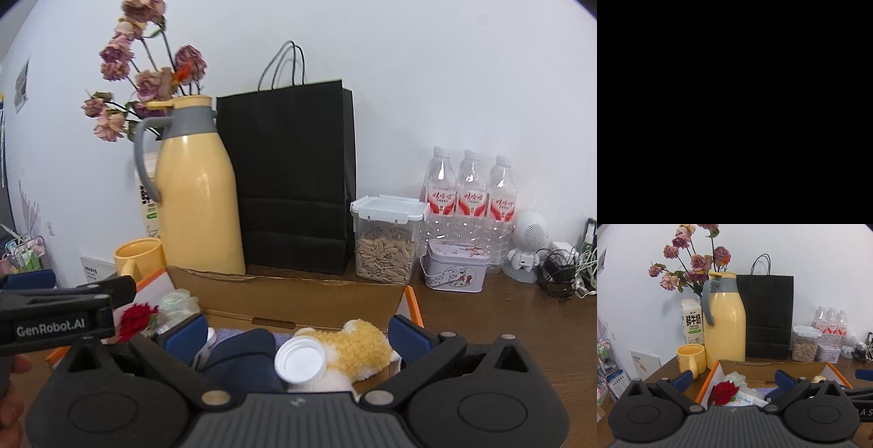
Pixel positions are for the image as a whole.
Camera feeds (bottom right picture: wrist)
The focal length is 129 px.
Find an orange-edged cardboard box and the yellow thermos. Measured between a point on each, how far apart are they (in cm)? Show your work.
Orange-edged cardboard box: at (709, 378), depth: about 26.0 cm
Yellow thermos: at (724, 322), depth: about 36.1 cm
Gap across the image: about 13.3 cm
Depth gap = 36.1 - 26.0 = 10.1 cm
Straight-line distance = sqrt(gap across the image^2 + depth gap^2) = sqrt(13.3^2 + 10.1^2) = 16.7 cm
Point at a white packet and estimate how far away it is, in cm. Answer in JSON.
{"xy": [747, 399], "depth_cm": 23.5}
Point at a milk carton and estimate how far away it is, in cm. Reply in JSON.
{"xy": [691, 324], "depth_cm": 47.2}
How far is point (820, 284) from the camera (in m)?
0.46
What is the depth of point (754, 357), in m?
0.52
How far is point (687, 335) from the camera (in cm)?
47.7
